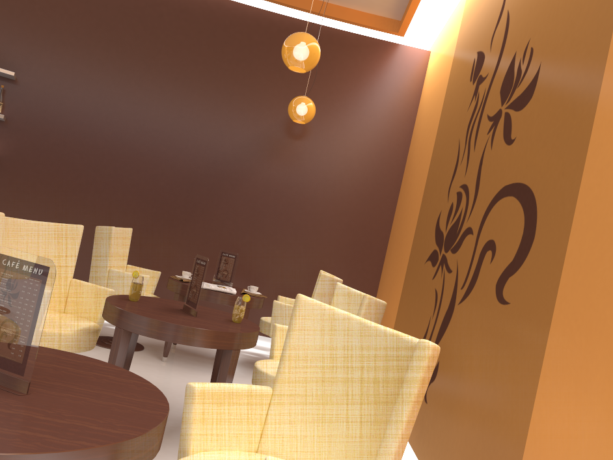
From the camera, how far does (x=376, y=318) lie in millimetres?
3203

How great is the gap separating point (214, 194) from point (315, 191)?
1163 millimetres

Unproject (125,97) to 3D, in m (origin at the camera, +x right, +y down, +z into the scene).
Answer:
(-2.02, -1.47, 6.47)

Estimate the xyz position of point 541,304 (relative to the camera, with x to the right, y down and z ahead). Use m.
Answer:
(0.91, 0.29, 2.22)

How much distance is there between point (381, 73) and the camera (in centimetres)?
680

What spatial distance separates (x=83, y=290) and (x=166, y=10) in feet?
13.4

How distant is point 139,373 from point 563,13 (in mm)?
3634

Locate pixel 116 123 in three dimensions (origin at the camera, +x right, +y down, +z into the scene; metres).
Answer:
(-2.11, -1.18, 6.45)

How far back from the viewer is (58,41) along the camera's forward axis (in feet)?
20.5

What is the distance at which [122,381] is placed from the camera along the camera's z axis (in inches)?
67.4

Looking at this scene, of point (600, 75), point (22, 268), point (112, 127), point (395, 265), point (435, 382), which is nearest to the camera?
point (22, 268)

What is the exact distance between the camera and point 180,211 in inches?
260

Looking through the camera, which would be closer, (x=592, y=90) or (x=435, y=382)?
(x=592, y=90)

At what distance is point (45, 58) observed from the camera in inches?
244

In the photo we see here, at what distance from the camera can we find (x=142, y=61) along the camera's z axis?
6.50m

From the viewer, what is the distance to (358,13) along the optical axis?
6.64 metres

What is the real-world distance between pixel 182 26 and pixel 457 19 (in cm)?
307

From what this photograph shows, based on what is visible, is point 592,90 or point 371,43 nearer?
point 592,90

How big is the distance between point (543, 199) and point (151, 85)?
5.15m

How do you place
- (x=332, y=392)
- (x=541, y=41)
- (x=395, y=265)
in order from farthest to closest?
(x=395, y=265)
(x=541, y=41)
(x=332, y=392)

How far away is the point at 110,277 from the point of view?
4792 mm

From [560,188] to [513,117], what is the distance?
0.94m

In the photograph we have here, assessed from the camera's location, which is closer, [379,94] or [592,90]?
[592,90]
